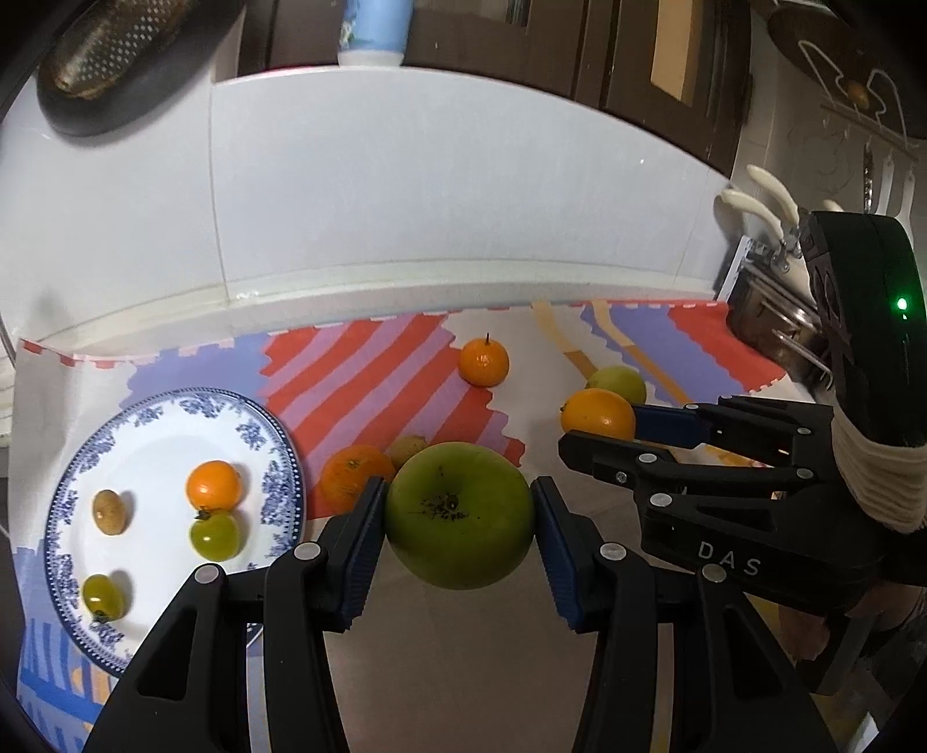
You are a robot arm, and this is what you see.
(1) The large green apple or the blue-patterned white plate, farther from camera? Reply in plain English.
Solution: The blue-patterned white plate is more distant.
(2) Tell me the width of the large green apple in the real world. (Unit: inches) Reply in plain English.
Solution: Close to 1.7 inches.
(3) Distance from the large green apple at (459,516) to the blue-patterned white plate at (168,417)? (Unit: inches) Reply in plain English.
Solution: Close to 9.8 inches.
